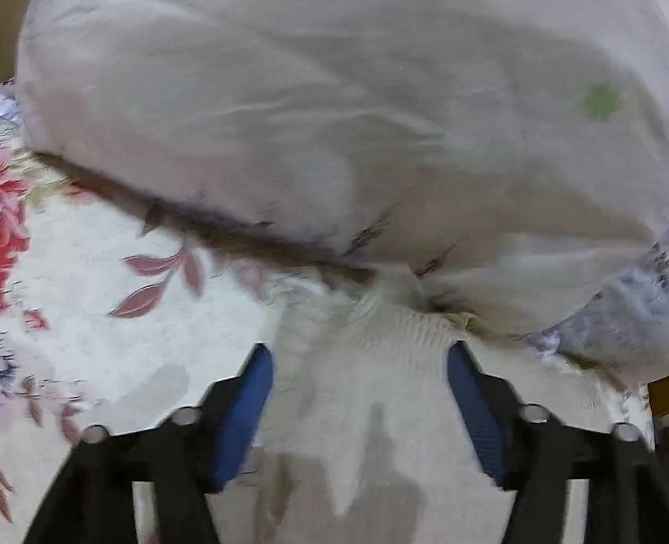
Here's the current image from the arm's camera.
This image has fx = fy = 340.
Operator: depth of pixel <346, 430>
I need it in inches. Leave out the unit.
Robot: 7.1
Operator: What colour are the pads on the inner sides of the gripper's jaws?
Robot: Dark blue
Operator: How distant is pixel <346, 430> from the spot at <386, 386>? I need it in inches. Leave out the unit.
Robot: 1.7
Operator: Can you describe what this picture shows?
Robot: A gripper with two black jaws is held open over a piece of pale cloth lying on floral-patterned fabric, with a large off-white fabric bundle or cushion behind it.
